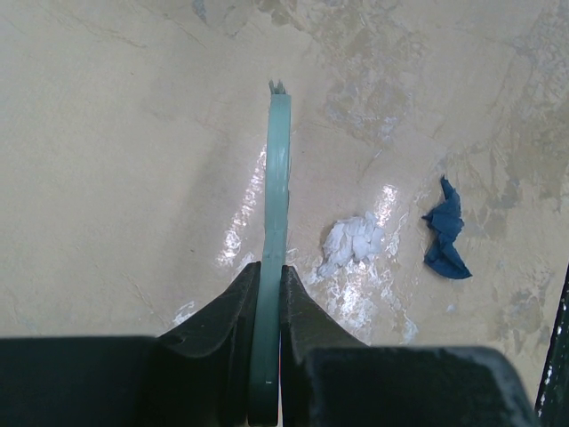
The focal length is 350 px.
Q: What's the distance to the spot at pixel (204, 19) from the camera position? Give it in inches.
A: Depth: 14.0 inches.
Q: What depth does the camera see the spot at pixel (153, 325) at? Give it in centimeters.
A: It's 31.1 centimeters away.
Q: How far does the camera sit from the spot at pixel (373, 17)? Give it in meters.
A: Estimated at 0.373 meters.
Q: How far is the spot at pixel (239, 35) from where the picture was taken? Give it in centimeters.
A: I'd say 35.6 centimeters.
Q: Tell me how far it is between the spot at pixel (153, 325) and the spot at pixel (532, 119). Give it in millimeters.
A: I'd say 443 millimeters.
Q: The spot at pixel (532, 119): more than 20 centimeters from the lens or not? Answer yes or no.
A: yes
